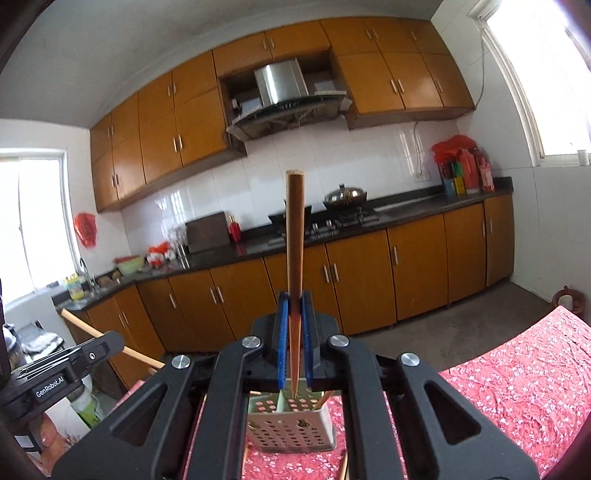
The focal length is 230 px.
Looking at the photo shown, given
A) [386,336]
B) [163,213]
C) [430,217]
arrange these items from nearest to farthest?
[430,217]
[386,336]
[163,213]

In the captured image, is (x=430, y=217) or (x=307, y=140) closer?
(x=430, y=217)

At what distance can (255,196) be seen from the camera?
1.870 metres

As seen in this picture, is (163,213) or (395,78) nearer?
(395,78)

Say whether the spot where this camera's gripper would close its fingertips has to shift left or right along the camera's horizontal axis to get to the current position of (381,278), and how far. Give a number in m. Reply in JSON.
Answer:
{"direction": "right", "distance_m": 0.535}

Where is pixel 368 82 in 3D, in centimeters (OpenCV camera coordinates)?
(52.2, -112.1, 128.0)

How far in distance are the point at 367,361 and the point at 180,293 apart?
167.4 cm

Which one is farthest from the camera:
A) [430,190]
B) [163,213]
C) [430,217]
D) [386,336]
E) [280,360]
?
[163,213]

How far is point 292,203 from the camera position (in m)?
0.089

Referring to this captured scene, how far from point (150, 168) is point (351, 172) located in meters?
1.653

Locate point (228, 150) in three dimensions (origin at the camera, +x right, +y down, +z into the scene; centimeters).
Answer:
(-47.3, -63.8, 149.8)

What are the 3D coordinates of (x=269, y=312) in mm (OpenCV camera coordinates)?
(-164, 472, 1429)

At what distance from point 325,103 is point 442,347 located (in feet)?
5.587

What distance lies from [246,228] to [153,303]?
103.0 centimetres

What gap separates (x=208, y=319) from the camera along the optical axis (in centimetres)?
148.6

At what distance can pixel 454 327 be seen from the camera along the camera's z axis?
1.146 metres

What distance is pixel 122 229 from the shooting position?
2025 mm

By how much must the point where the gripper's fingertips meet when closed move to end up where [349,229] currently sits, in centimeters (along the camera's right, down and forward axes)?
(31.7, -9.6, 117.7)

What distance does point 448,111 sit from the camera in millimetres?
1329

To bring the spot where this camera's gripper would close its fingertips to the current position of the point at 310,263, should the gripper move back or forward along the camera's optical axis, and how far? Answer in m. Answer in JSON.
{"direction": "forward", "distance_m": 1.214}

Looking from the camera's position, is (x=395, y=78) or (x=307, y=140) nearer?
(x=395, y=78)

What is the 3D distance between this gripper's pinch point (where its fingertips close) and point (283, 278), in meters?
1.260

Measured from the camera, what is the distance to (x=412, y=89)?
125.1 centimetres

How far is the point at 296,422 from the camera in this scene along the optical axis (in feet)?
0.736

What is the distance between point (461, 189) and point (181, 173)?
228.4cm

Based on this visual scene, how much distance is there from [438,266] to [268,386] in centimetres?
154.9

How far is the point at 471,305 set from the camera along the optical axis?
1.265 meters
